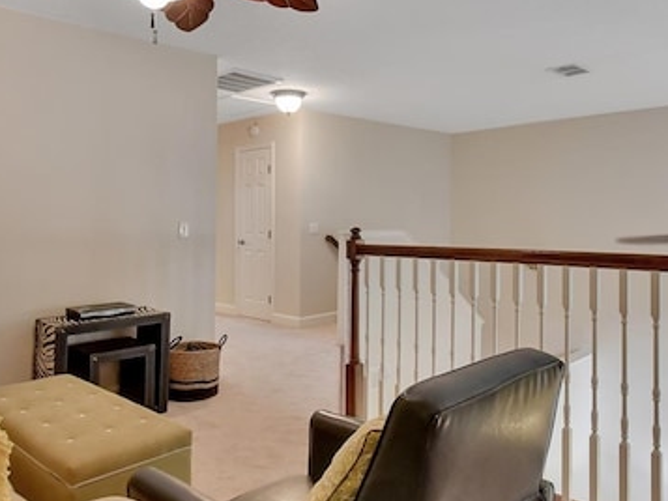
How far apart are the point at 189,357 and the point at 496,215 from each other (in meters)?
4.57

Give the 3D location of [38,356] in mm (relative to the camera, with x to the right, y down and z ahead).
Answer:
(-1702, 622, 3500)

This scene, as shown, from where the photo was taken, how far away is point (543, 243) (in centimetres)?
660

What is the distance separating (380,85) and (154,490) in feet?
14.2

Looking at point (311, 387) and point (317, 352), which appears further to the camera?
point (317, 352)

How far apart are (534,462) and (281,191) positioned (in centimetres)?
539

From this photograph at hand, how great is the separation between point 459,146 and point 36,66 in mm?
5255

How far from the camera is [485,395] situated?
38.5 inches

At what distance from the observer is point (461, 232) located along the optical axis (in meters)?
7.63

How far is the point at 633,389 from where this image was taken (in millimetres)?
4259

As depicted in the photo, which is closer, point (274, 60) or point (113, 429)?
point (113, 429)

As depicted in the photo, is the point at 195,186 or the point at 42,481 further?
the point at 195,186

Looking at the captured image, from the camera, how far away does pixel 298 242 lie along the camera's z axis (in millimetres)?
6247

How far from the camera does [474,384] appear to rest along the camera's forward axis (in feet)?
3.25

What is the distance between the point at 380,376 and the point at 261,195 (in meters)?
3.96

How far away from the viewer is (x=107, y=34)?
12.7 ft

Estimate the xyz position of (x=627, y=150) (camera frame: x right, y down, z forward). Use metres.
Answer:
(3.05, -1.03, 5.89)

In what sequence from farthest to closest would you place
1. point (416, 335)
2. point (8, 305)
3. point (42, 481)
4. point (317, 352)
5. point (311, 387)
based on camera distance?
point (317, 352)
point (311, 387)
point (8, 305)
point (416, 335)
point (42, 481)

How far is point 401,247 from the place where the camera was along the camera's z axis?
2.97 m

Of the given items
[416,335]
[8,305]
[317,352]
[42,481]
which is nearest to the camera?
[42,481]

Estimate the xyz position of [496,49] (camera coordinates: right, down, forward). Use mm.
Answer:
(1110, -1352, 3966)

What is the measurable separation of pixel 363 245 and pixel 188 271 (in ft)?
5.33

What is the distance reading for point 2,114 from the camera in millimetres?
3502
